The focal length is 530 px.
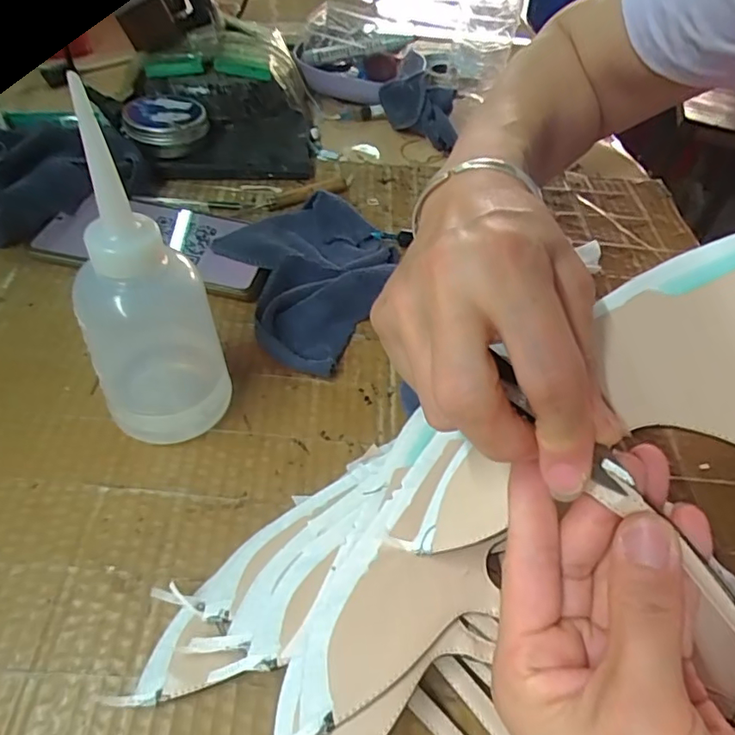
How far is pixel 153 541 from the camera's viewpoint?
0.845 feet

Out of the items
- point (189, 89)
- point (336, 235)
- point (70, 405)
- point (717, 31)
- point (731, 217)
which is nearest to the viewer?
point (717, 31)

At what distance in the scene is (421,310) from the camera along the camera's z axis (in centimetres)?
18.5

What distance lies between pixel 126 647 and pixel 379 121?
0.513 m

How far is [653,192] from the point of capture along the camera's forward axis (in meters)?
0.503

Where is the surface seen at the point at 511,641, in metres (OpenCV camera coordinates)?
(0.047, 0.090, 0.175)

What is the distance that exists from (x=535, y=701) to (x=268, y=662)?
0.100 metres

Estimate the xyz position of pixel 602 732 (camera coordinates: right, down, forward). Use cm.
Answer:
(6.5, 10.1, 14.8)

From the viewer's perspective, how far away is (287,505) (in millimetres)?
272

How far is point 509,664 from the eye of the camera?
0.173 m

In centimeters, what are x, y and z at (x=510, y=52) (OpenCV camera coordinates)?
(15.6, -34.4, 58.2)

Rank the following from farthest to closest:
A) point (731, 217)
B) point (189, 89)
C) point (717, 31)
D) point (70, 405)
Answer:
point (731, 217)
point (189, 89)
point (70, 405)
point (717, 31)

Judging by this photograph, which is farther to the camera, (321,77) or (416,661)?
(321,77)

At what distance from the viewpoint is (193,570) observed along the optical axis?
0.818 feet

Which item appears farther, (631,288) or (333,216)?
(333,216)

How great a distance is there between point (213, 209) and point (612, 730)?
0.406 meters

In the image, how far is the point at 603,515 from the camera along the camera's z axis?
18.0cm

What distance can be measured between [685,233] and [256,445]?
41.1 centimetres

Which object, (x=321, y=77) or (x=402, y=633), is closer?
(x=402, y=633)

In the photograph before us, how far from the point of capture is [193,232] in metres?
0.393

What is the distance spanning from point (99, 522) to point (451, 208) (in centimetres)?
22.0

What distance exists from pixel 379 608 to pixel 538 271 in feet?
0.474

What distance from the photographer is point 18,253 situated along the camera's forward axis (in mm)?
370
